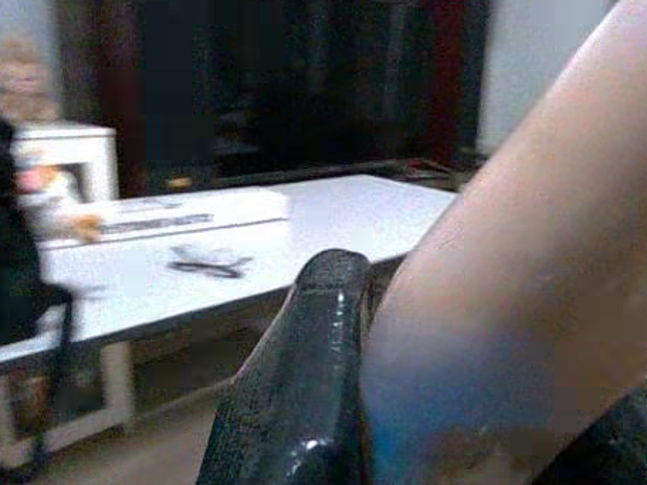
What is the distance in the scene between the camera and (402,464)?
61mm

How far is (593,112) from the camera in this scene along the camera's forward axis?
0.198 ft

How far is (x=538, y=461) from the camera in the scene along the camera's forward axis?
0.061 m

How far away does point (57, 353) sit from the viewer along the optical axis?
2.288 feet

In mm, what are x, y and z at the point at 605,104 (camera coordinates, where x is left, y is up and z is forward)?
(-31, 15, 60)

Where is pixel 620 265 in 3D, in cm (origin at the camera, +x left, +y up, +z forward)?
(-3.3, -0.3, 6.1)

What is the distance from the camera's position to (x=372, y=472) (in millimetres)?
62

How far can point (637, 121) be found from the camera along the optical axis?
0.189 ft

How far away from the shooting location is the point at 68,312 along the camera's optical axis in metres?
0.718

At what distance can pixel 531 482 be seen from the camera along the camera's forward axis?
0.210ft

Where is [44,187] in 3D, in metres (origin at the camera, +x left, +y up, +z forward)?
(0.345, 0.069, 0.739)

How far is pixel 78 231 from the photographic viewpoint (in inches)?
30.26
